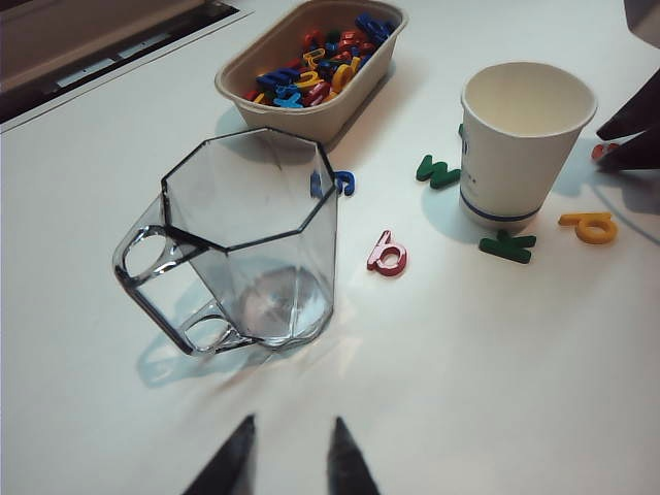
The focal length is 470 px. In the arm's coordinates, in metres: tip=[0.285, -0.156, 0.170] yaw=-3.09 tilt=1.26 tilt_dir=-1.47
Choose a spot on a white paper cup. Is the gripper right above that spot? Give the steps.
White paper cup: pixel (528, 110)
Going straight down, the gripper lands: below the picture
Offset right in the picture ≈ 0.117 m
Offset up in the picture ≈ 0.233 m
Picture right, in the arm's axes = (cos(yaw), sin(yaw)) = (cos(-3.09), sin(-3.09)) = (-0.999, -0.052)
Picture up, in the arm's axes = (-sin(yaw), cos(yaw)) = (0.052, -0.999)
Move = offset right · picture right + offset up · picture up = 0.117 · (-0.999, -0.052) + 0.233 · (0.052, -0.999) = (-0.105, -0.239) m
Goal = tip + move = (0.285, -0.156) + (-0.105, -0.239) = (0.180, -0.395) m
Length of the move = √((-0.105)² + (-0.239)²) = 0.261 m
Lined up (within 0.02 m)? 0.261 ≥ 0.02, so no
